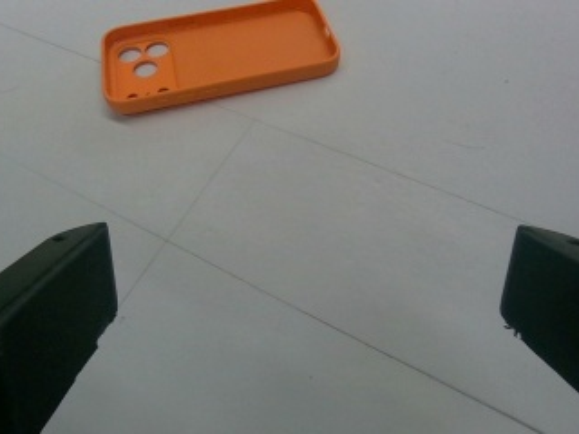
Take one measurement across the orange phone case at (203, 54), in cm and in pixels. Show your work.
Actual span: about 15.8 cm
Opposite edges: (104, 74), (329, 30)
Span in pixels = sqrt((329 - 104)^2 + (74 - 30)^2) = 229 px
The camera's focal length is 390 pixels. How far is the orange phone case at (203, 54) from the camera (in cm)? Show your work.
Depth = focal length * actual span / span in pixels = 390 * 15.8 / 229 = 26.9 cm
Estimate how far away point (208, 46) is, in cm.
27.7
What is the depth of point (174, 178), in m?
0.227
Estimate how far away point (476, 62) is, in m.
0.256
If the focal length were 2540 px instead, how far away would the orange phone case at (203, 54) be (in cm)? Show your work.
Depth = focal length * actual span / span in pixels = 2540 * 15.8 / 229 = 175.2 cm
